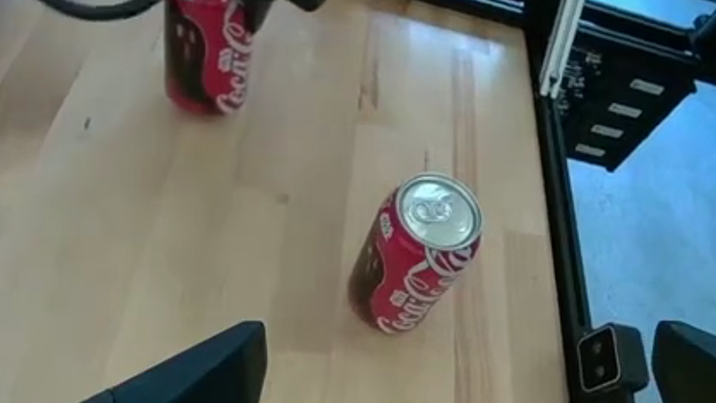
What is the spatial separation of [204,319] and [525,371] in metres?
0.24

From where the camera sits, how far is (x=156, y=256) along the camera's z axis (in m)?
0.41

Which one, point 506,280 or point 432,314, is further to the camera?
point 506,280

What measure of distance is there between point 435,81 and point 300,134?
0.552ft

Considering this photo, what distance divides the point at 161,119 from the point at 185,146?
0.03 m

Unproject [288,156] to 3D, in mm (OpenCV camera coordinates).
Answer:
(-58, -37, 485)

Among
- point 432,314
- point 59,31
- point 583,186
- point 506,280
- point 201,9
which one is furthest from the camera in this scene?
point 583,186

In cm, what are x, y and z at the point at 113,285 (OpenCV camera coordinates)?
(-16.7, 5.8, 38.9)

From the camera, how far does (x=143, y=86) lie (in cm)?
49.4

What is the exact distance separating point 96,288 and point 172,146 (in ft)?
0.44

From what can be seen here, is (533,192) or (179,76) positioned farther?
(533,192)

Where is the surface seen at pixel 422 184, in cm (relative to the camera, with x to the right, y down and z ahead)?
(4.0, -1.0, 34.1)

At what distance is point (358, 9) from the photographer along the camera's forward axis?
2.037 ft

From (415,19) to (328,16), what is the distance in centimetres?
10.1

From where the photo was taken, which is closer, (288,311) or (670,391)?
(670,391)

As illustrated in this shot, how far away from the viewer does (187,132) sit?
0.48 meters

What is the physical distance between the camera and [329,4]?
0.61 metres

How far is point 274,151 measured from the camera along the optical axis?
1.593 ft

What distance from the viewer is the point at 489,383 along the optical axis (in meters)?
0.41

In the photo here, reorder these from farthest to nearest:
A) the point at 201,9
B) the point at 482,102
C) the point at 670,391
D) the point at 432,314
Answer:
the point at 482,102 > the point at 432,314 > the point at 201,9 > the point at 670,391

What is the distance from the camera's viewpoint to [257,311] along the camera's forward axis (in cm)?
40.1

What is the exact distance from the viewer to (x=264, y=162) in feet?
1.57

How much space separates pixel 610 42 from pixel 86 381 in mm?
654
